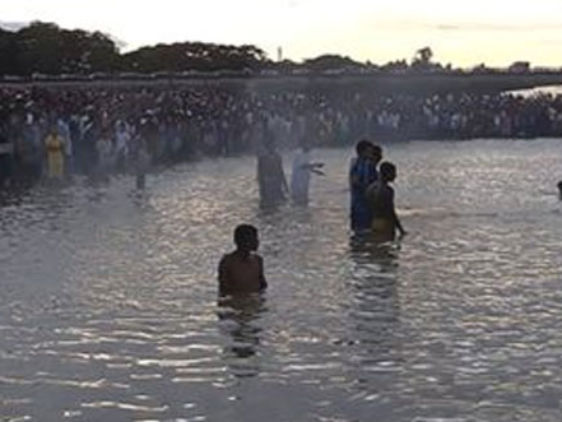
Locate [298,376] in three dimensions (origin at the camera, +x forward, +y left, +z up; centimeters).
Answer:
(999, -14, -129)

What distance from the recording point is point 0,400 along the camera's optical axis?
29.9ft

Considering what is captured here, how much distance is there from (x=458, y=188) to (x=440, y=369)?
925 inches

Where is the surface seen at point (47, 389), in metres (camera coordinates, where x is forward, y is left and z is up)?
(9.50, 1.73, -1.32)

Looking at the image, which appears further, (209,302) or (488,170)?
(488,170)

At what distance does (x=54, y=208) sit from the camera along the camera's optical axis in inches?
931

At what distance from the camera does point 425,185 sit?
3464 cm

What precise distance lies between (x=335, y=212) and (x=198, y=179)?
35.4 ft

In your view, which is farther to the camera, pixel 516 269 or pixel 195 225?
pixel 195 225

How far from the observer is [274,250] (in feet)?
59.8

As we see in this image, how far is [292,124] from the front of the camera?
185 feet

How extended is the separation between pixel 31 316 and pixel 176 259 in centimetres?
482

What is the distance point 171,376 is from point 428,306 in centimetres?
426

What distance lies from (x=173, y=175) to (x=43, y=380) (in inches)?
1034

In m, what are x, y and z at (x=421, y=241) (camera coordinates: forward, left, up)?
(20.06, -2.19, -0.48)

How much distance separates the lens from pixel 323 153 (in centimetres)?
5523

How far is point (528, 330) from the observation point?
12177 mm

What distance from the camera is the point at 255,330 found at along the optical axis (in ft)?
39.2

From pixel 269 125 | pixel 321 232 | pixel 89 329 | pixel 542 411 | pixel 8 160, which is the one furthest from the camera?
pixel 269 125

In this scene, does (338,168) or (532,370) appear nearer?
(532,370)

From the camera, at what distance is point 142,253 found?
17772mm

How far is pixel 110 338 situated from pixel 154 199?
15.8 meters

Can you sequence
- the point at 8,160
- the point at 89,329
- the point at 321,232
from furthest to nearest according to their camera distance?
the point at 8,160
the point at 321,232
the point at 89,329
